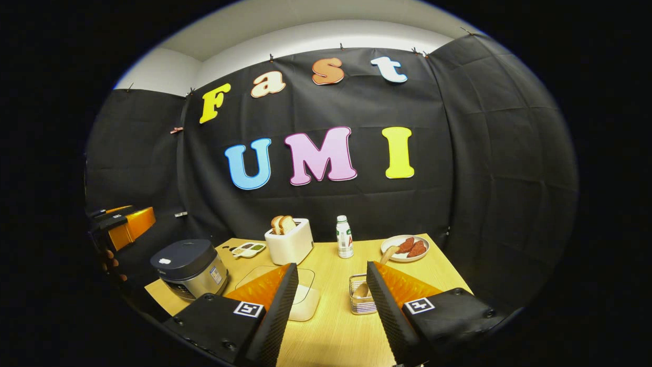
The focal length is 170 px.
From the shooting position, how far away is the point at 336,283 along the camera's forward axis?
1.512ft

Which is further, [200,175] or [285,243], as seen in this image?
[200,175]

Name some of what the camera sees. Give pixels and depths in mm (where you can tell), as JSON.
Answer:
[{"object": "spoon", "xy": [387, 254], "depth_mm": 358}, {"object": "holder", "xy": [361, 300], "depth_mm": 292}, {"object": "bench", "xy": [334, 332]}]

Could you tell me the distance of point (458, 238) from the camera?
738mm

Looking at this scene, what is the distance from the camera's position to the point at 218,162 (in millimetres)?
958

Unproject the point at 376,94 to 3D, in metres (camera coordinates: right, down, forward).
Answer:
(0.294, -0.599, 0.831)

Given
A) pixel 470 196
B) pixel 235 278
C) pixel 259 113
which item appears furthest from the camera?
pixel 259 113

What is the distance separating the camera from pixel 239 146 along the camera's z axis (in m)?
0.940

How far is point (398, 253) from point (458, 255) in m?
0.581

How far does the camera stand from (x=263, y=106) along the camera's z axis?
915 mm

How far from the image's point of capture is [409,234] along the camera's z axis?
2.811 feet

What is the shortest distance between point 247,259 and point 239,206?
1.465ft

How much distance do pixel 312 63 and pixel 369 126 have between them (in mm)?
665

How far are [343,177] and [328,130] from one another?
298mm

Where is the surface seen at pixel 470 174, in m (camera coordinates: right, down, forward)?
(0.808, -0.067, 0.684)

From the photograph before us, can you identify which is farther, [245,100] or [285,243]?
[245,100]

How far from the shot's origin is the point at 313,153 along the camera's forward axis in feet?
2.937

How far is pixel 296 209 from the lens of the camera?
3.041ft
